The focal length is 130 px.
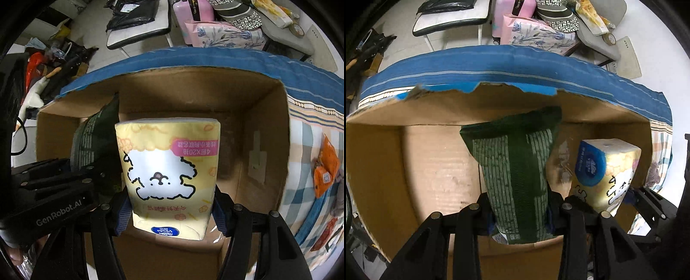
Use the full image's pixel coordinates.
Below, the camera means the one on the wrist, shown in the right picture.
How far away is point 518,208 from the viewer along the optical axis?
2.95 inches

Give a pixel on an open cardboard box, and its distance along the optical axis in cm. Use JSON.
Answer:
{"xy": [410, 163], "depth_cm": 13.8}

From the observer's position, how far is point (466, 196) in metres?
0.16

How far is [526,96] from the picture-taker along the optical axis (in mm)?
72

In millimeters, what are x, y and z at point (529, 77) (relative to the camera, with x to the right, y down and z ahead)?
(14, -95, 165)

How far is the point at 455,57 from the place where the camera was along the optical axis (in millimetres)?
142

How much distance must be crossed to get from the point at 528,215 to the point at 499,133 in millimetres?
55

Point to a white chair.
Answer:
(451, 19)

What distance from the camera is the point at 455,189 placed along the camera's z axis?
159 mm

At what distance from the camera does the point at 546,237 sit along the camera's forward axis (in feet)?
0.27

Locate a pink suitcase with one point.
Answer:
(515, 10)

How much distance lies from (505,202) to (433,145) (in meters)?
0.13

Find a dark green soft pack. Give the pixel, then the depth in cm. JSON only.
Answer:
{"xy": [515, 176], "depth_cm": 7.4}

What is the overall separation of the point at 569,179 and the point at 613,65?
107.4 centimetres

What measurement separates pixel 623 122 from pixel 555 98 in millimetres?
135

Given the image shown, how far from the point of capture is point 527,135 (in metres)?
0.08

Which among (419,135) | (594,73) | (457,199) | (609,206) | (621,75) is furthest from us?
(621,75)

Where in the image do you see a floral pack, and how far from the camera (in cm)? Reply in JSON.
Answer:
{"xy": [535, 35], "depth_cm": 57.7}

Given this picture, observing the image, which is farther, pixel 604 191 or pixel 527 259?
pixel 527 259

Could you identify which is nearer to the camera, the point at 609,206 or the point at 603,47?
the point at 609,206

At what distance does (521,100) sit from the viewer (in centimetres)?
7.9

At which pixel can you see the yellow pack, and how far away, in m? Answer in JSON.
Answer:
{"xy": [608, 170], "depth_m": 0.078}

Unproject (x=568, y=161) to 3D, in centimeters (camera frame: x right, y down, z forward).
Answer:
(7.6, 2.3, 19.4)
